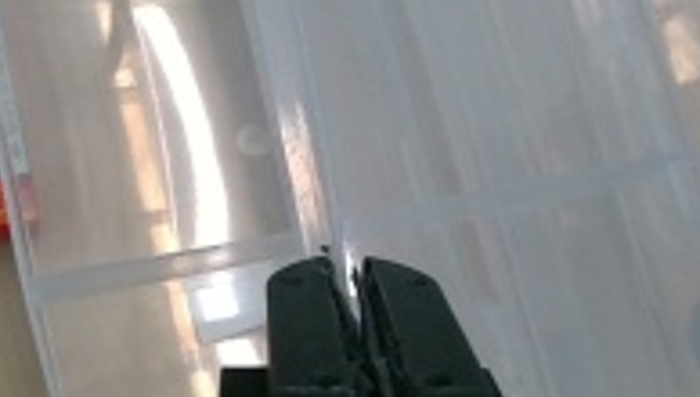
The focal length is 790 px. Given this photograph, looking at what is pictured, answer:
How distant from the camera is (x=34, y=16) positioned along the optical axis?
29.7 cm

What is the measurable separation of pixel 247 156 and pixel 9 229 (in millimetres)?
97

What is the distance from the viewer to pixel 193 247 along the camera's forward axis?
29.7 centimetres

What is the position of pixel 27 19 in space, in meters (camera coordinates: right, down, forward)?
(-0.124, -0.068, 0.296)

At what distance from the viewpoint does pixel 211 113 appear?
313 mm

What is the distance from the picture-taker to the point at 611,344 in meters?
0.321

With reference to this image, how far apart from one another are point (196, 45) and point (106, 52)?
0.036 m

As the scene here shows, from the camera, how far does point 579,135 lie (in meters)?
0.341

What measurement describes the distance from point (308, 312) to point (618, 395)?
25.5cm

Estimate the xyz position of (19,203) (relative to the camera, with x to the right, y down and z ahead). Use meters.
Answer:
(-0.117, 0.002, 0.267)

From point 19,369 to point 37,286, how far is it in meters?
0.031

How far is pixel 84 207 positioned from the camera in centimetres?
28.7

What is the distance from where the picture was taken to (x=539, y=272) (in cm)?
31.8

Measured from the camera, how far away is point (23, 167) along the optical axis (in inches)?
10.68

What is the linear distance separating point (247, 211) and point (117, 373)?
8.0 centimetres

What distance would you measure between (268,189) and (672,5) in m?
0.206

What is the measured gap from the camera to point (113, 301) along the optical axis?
0.929 ft

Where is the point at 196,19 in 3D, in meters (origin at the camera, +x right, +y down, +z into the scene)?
(-0.063, -0.072, 0.320)
